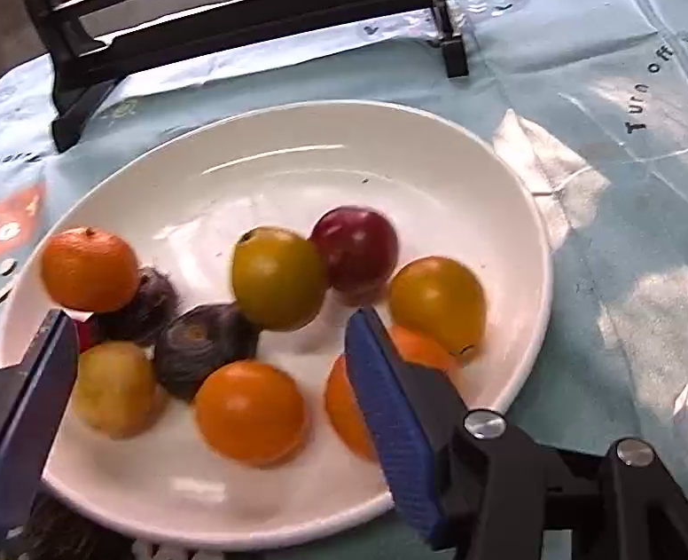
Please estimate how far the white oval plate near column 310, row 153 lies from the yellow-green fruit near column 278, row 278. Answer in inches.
about 5.2in

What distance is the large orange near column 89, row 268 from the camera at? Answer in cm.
about 20.9cm

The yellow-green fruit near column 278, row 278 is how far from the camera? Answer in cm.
about 20.3cm

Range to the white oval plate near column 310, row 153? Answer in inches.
about 12.3in

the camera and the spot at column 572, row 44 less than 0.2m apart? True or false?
false

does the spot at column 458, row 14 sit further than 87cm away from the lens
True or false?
false

